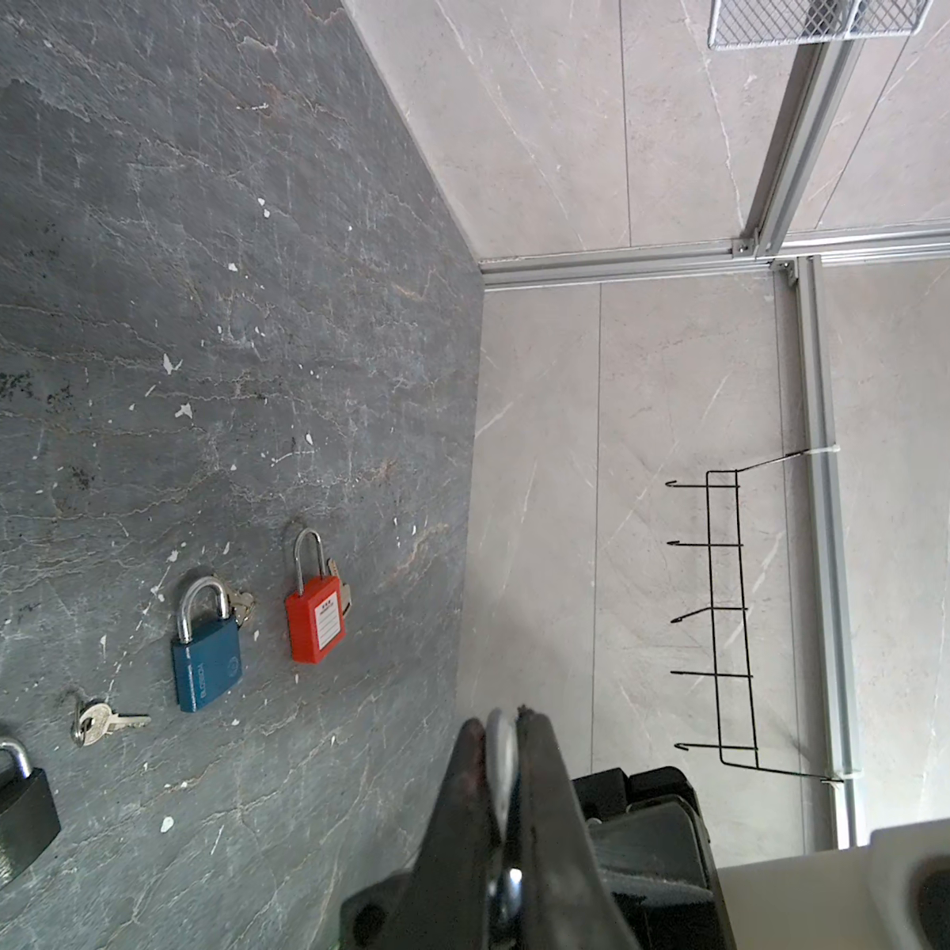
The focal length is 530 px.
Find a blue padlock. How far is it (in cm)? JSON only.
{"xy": [205, 651], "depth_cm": 28.6}
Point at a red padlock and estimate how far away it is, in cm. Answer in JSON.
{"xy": [316, 618], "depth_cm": 37.2}
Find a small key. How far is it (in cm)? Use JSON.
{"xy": [100, 720], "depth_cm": 24.2}
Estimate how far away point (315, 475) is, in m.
0.40
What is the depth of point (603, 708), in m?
0.72
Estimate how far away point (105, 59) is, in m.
0.24
